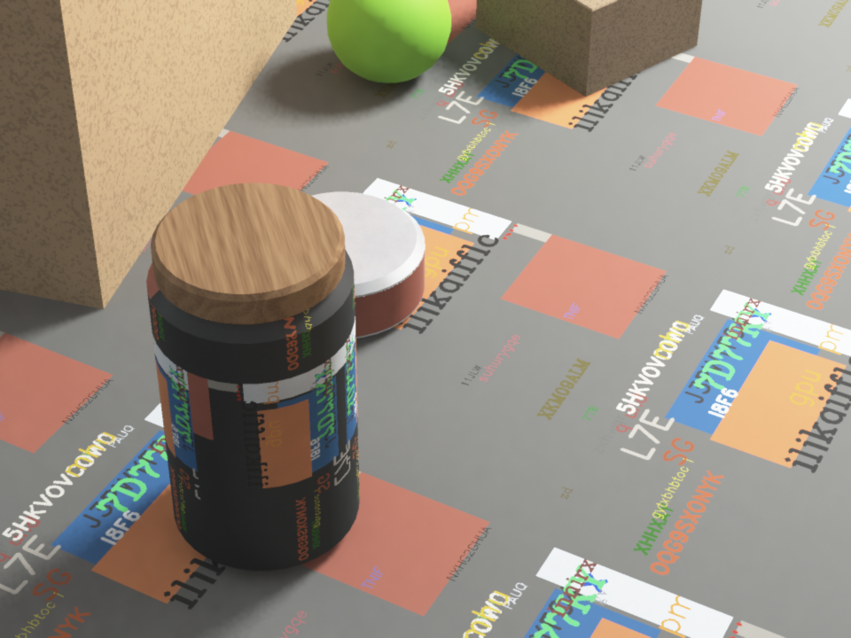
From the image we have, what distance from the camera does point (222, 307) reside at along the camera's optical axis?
677 millimetres

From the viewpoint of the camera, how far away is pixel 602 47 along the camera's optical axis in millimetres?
1045

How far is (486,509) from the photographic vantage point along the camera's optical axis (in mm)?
802

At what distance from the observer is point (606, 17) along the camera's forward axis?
3.391 ft

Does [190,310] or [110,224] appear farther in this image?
[110,224]

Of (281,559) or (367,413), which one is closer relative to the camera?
(281,559)

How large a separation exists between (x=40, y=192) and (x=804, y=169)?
42.1cm

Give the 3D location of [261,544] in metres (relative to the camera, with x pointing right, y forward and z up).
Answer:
(-0.069, 0.755, -0.095)

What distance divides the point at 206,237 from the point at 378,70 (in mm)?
363

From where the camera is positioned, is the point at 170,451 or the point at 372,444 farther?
the point at 372,444

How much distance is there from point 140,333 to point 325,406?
20.2 cm

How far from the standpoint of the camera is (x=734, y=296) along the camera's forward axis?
91.9 cm

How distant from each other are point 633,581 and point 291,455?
6.32 inches

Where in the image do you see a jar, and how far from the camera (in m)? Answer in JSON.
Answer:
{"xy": [256, 373], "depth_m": 0.693}

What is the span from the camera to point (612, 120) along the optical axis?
3.417 feet

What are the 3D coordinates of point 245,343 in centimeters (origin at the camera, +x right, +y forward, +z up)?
(-6.9, 68.3, -0.9)

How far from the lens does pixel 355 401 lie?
2.467 feet

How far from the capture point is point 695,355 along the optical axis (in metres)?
0.883
